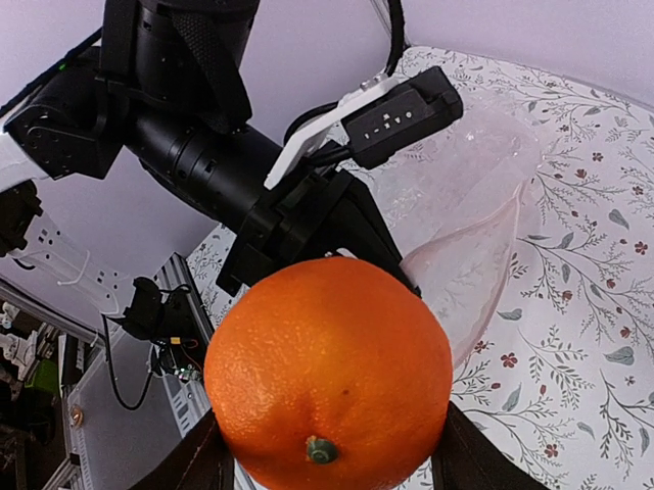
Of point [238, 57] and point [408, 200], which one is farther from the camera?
Point [408, 200].

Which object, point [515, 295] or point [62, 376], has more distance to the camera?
Point [62, 376].

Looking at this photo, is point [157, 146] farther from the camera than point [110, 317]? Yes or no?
No.

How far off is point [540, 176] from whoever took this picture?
Approx. 39.1 centimetres.

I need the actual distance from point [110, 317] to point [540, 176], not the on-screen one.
Approx. 63.7 centimetres.

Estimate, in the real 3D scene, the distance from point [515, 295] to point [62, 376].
Approx. 103.6 centimetres.

